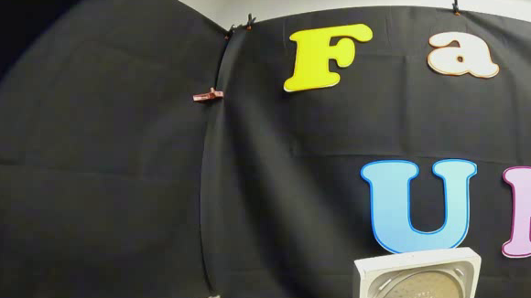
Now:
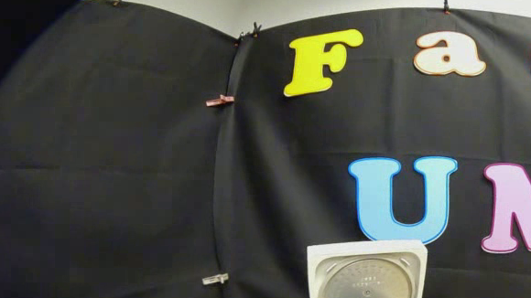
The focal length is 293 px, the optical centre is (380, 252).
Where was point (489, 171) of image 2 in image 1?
[508, 174]
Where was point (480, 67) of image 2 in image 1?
[493, 69]
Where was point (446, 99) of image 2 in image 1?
[461, 100]
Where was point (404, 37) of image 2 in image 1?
[415, 36]
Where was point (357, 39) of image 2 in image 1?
[366, 34]
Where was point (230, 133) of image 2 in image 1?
[219, 133]
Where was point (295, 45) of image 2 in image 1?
[297, 37]
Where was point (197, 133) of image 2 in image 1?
[182, 131]
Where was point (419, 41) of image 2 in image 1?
[432, 40]
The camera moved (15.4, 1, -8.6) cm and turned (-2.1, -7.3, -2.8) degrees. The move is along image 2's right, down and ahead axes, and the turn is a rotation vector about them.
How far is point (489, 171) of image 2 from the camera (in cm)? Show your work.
Same point in image 1: (508, 174)
Lens distortion: too large to triangulate
Estimated depth ~ 78.8 cm
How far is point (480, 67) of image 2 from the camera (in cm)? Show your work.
Same point in image 1: (493, 69)
Lens distortion: too large to triangulate
Estimated depth ~ 71.6 cm
